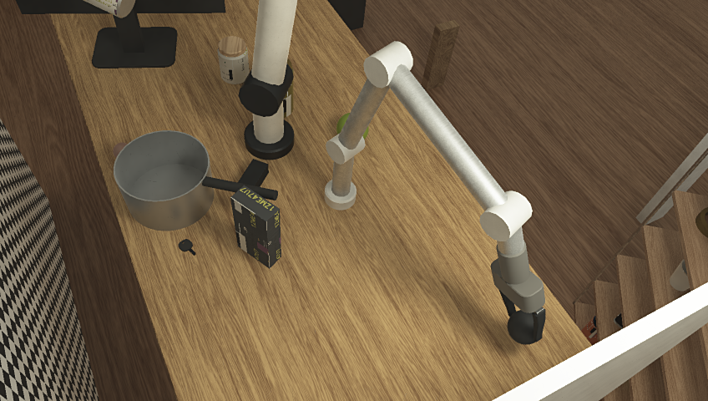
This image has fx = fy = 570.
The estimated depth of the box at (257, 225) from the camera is 3.7 ft.
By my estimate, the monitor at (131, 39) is 5.1 ft from the camera.
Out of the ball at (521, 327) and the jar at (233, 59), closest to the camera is the ball.
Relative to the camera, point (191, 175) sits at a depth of 4.4 ft.
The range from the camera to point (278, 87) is 4.1 ft.
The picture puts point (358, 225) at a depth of 4.3 ft.
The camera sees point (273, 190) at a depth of 3.8 ft.
